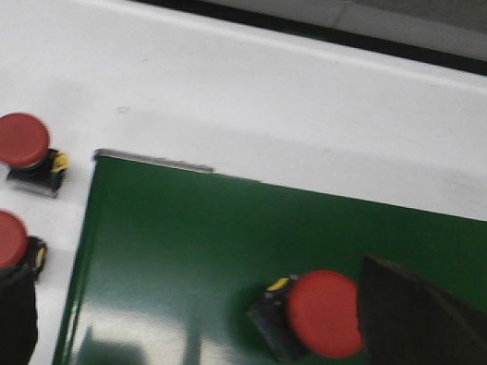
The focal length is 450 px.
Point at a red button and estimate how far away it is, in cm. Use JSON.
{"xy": [322, 299], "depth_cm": 22.2}
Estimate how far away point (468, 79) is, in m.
0.446
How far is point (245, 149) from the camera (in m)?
0.384
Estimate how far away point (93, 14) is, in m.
0.412
